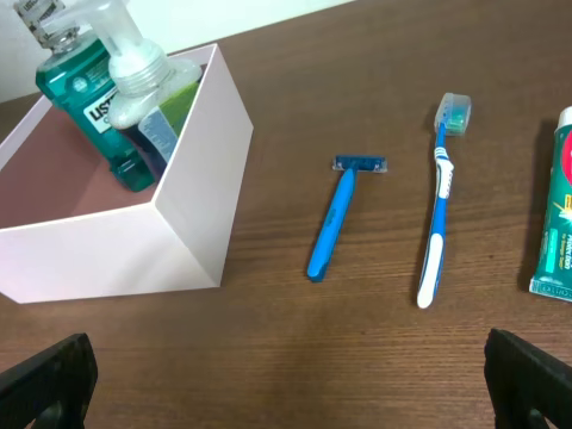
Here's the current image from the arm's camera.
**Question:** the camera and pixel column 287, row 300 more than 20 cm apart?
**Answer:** yes

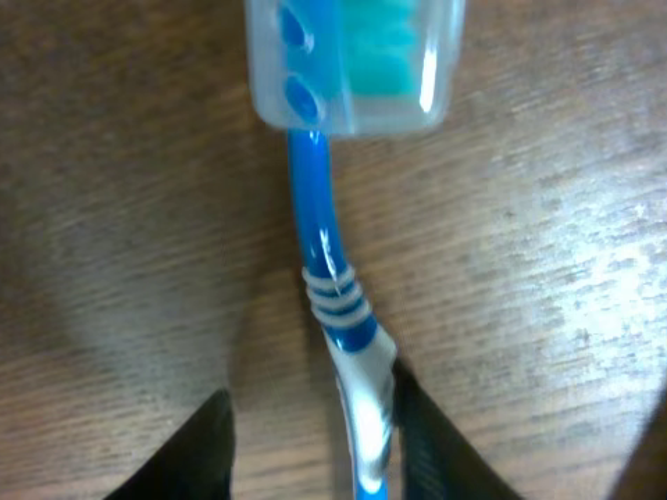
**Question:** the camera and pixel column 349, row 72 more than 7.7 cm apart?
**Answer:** no

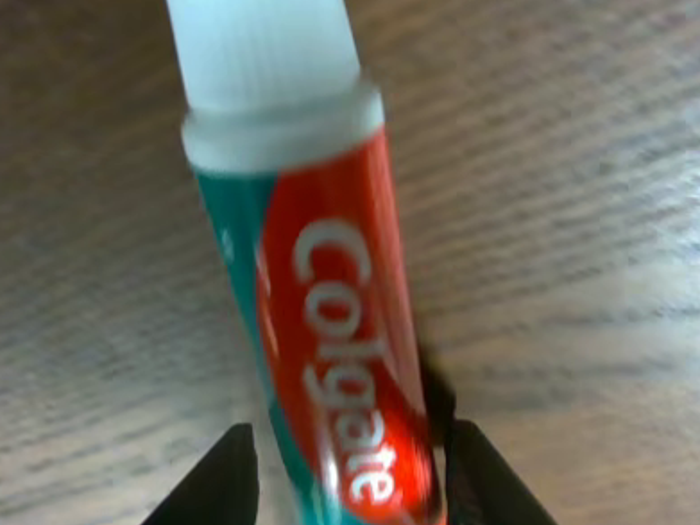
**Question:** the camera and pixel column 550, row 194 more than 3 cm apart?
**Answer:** yes

